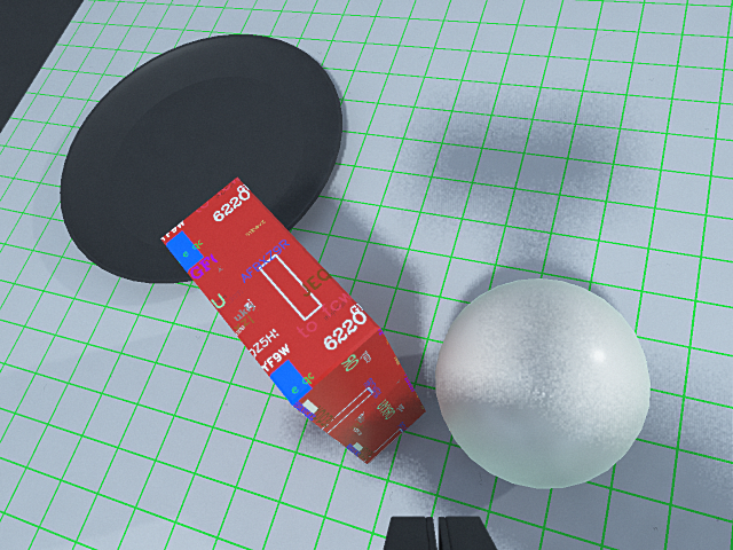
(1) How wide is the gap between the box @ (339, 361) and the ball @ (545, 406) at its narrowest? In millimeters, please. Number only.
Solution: 8
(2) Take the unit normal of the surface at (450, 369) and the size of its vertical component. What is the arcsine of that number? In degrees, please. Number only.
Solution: 36
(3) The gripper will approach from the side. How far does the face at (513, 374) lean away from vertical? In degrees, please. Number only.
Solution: 68
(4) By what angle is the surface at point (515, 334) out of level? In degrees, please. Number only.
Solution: 12
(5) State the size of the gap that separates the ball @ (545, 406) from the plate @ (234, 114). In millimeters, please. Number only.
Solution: 94
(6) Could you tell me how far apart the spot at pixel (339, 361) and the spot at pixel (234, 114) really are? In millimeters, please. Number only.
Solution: 206
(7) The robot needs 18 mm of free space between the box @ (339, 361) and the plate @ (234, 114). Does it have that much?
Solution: Yes.
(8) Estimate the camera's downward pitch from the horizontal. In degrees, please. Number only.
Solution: 61
